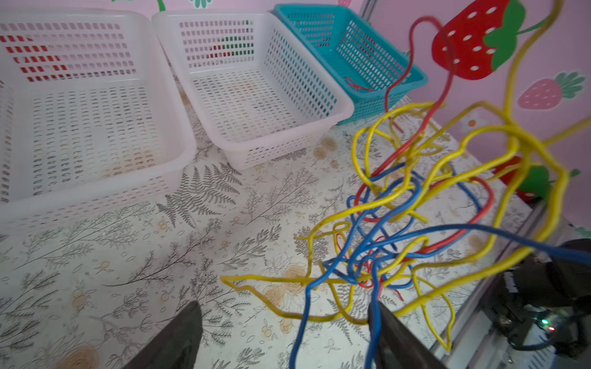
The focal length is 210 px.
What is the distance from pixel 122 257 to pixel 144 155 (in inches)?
6.28

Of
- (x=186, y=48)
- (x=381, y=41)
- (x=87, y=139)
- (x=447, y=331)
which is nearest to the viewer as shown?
(x=447, y=331)

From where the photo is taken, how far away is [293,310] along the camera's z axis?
0.292 metres

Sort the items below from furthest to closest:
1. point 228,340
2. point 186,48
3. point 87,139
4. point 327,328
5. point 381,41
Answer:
1. point 381,41
2. point 186,48
3. point 87,139
4. point 327,328
5. point 228,340

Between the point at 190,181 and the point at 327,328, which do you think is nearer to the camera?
the point at 327,328

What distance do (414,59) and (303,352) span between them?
2.621ft

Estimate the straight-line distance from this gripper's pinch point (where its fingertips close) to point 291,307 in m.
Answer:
0.223

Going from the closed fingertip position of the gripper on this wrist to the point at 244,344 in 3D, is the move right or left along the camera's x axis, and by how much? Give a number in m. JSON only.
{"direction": "left", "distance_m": 0.052}

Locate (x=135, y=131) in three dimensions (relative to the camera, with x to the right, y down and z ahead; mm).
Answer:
(-273, -106, 372)

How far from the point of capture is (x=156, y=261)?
28.6cm

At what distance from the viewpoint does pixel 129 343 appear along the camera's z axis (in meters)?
0.241

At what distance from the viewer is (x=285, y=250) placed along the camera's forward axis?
0.330 m

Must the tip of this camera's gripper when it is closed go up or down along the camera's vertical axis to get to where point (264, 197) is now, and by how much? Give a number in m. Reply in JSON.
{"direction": "up", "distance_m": 0.044}

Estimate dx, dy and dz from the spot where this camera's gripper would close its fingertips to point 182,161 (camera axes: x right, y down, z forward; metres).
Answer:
(-0.126, -0.087, 0.155)

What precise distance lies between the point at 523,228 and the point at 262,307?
60.2cm

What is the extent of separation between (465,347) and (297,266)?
281 mm

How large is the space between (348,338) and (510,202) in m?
0.531

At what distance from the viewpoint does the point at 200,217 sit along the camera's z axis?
32.8 cm

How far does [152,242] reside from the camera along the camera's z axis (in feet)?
0.973

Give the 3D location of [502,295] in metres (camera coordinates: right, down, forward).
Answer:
(0.377, 0.164, 0.359)

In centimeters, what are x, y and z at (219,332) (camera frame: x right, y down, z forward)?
(-8.5, 16.5, 26.3)

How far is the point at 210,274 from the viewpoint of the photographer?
0.292 meters

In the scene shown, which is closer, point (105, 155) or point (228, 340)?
point (228, 340)

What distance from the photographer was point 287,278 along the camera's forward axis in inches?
11.89

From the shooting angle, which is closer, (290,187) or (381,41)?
(290,187)

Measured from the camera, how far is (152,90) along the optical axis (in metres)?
0.412

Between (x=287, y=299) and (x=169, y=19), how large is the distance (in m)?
0.519
